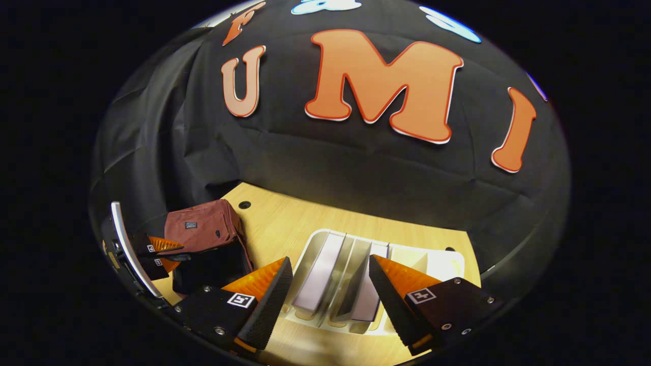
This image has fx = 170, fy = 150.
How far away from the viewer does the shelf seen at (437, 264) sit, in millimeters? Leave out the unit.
230
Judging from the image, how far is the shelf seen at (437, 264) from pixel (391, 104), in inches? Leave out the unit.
15.1
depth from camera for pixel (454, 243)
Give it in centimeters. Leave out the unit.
44.3
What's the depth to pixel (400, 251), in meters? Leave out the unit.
0.273
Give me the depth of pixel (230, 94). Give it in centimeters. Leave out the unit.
42.2
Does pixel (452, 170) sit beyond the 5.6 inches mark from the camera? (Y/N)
Y.
